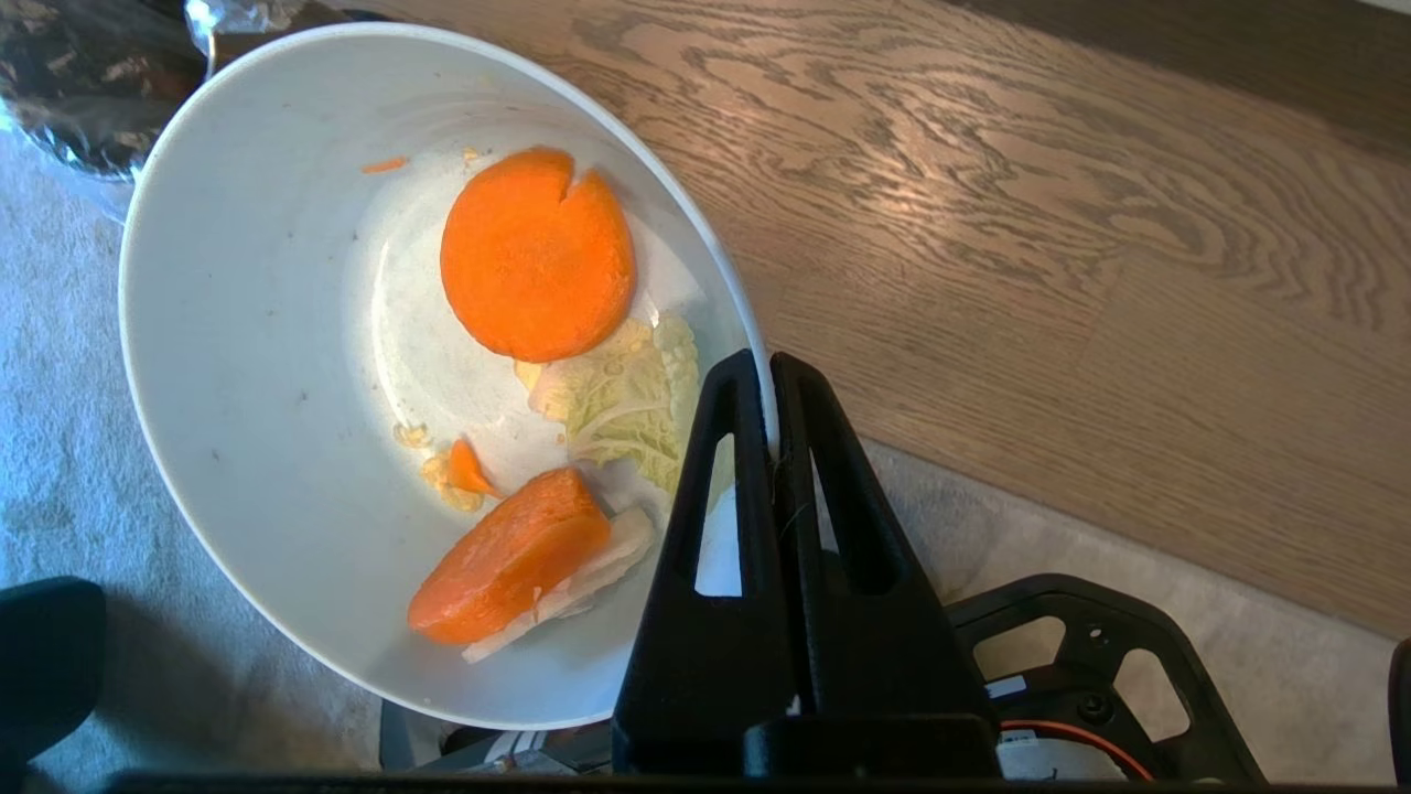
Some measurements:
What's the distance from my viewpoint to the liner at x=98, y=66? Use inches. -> roughly 22.3 in
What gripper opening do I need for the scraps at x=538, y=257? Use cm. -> roughly 4.1 cm
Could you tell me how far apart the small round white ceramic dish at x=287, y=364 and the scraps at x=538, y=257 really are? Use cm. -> roughly 6.0 cm
